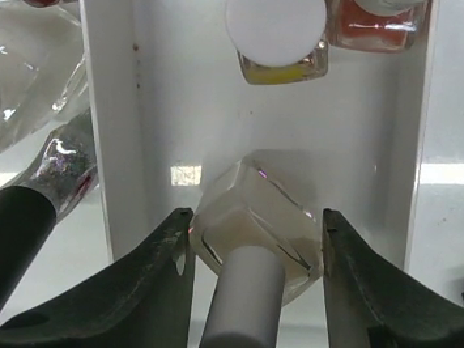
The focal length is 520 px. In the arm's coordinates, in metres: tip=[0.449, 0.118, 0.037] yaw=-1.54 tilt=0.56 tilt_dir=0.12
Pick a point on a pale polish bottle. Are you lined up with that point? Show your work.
Pale polish bottle: pixel (251, 267)
Where the gripper would land: (259, 219)
Offset right in the image: about 0.002 m
Offset up in the image: about 0.004 m
Image right, in the arm's axes = (cos(yaw), sin(yaw)) = (cos(-1.54), sin(-1.54)) = (0.031, -1.000)
Image up, in the arm's axes = (-sin(yaw), cos(yaw)) = (1.000, 0.031)
Move = offset right * image right + offset up * image up = 0.002 * (0.031, -1.000) + 0.004 * (1.000, 0.031) = (0.004, -0.002) m
Goal = tip + move = (0.449, 0.118) + (0.004, -0.002) = (0.453, 0.116) m
Length of the move = sqrt(0.004^2 + (-0.002)^2) = 0.004 m
Lined up (within 0.02 m)? 0.004 < 0.02, so yes
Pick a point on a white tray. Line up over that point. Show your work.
White tray: pixel (369, 136)
Where the gripper would land: (259, 219)
Offset right in the image: about 0.033 m
Offset up in the image: about 0.020 m
Image right, in the arm's axes = (cos(yaw), sin(yaw)) = (cos(-1.54), sin(-1.54)) = (0.031, -1.000)
Image up, in the arm's axes = (-sin(yaw), cos(yaw)) = (1.000, 0.031)
Move = offset right * image right + offset up * image up = 0.033 * (0.031, -1.000) + 0.020 * (1.000, 0.031) = (0.021, -0.032) m
Goal = tip + move = (0.449, 0.118) + (0.021, -0.032) = (0.470, 0.086) m
Length of the move = sqrt(0.021^2 + (-0.032)^2) = 0.038 m
Lined up already (within 0.02 m)? 0.038 >= 0.02, so no
